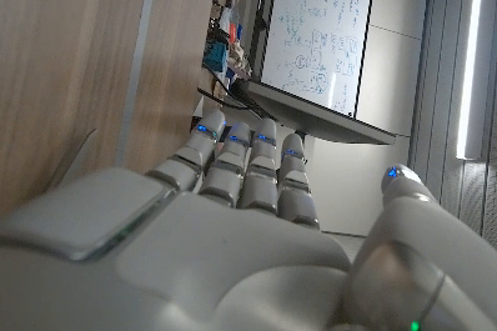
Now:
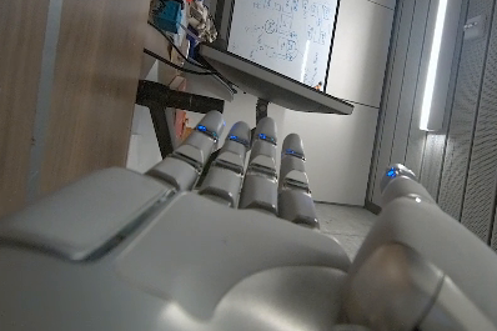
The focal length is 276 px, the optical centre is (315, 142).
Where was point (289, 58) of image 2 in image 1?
[318, 90]
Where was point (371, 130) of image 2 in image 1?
[403, 160]
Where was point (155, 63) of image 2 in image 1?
[201, 99]
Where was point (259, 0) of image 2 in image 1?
[290, 38]
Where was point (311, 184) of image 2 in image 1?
[342, 216]
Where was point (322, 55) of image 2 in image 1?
[351, 86]
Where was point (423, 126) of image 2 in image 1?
[460, 155]
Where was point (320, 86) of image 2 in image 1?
[350, 115]
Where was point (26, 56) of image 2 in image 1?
[115, 99]
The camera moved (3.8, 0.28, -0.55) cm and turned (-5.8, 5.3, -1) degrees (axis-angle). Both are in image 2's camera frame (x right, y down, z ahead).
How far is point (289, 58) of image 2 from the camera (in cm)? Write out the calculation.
In image 1: (318, 90)
Lens distortion: small, but non-square pixels can throw off triangulation
Estimated depth: about 205.3 cm
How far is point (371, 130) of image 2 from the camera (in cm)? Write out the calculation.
In image 1: (403, 160)
Lens distortion: small
Corrected for the turn = (403, 160) rotated by (5.8, -5.3, 1) degrees = (375, 133)
Shift in x = 375 - 371 = 4 px, too small to triangulate
Estimated depth: about 257.0 cm
